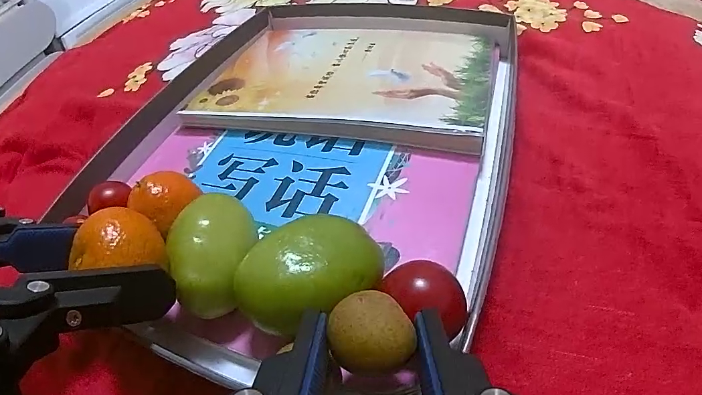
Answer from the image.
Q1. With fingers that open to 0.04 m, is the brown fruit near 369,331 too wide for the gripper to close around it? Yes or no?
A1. No

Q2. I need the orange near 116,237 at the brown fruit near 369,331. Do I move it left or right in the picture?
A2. Right

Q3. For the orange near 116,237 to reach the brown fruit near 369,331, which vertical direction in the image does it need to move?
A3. Down

